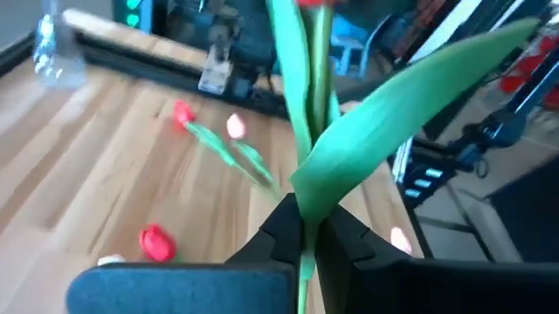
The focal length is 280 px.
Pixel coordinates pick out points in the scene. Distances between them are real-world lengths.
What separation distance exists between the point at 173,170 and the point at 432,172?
2.097 feet

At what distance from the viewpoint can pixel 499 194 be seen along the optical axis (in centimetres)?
226.9

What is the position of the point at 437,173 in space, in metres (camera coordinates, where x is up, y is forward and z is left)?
(-0.036, 0.740, -0.410)

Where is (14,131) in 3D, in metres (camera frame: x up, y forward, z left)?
(0.039, 0.383, 0.365)

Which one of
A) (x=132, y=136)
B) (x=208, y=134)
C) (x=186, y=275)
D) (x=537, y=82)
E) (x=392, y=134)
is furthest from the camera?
(x=537, y=82)

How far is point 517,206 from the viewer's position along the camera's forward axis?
209.5cm

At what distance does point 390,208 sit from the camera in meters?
0.55

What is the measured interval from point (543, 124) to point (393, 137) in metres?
5.88

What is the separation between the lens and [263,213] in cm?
43.7

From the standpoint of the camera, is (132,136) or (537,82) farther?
(537,82)

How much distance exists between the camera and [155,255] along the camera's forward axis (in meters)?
0.31

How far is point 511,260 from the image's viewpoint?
194.2 centimetres

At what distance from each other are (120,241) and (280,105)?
1.322 feet

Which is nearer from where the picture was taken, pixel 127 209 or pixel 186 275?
pixel 186 275

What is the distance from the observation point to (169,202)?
0.39 meters

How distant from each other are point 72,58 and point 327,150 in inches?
20.80

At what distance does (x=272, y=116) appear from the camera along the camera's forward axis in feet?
2.04

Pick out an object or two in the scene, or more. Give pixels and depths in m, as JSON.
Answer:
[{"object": "broad leaf", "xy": [394, 113], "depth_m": 0.071}]
